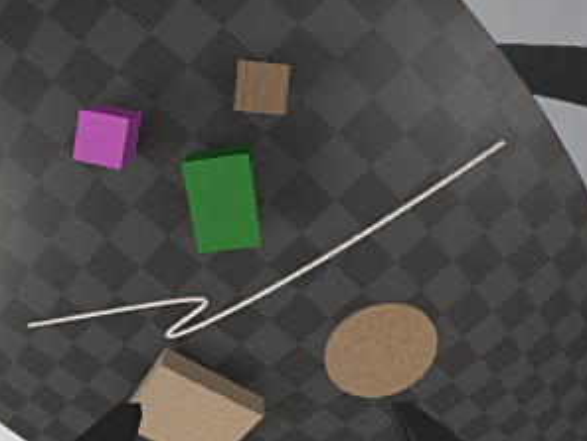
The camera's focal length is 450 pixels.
How far back from the lens is the block at <222, 198>?
[a] 0.512 meters
[b] 0.290 meters
[b] 0.290 meters
Kindly provide the distance between the coaster at <380, 349> and the box at <194, 408>.
[a] 0.091 meters
[b] 0.170 meters
[b] 0.170 meters
What's the depth to the box at <194, 408>?
[a] 0.207 meters
[b] 0.360 meters
[b] 0.360 meters
the depth at the cube at <261, 88>?
[a] 0.128 meters
[b] 0.270 meters
[c] 1.203 meters
[d] 0.569 meters
[b] 0.270 meters
what is distance of pixel <416, 321> to the camera
[a] 0.122 meters
[b] 0.638 meters
[c] 0.367 meters
[d] 0.211 meters
[c] 0.367 meters
Work out how far the coaster at <380, 349> is from the camera's viewpoint.
[a] 0.375 meters
[b] 0.759 meters
[c] 1.538 meters
[a] 0.375 meters
does pixel <386, 351> sit further than 0.8 meters away from the lens
[a] Yes
[b] No
[b] No
What distance is pixel <125, 224> from the camera at?
[a] 0.731 meters
[b] 0.488 meters
[c] 0.326 meters
[c] 0.326 meters
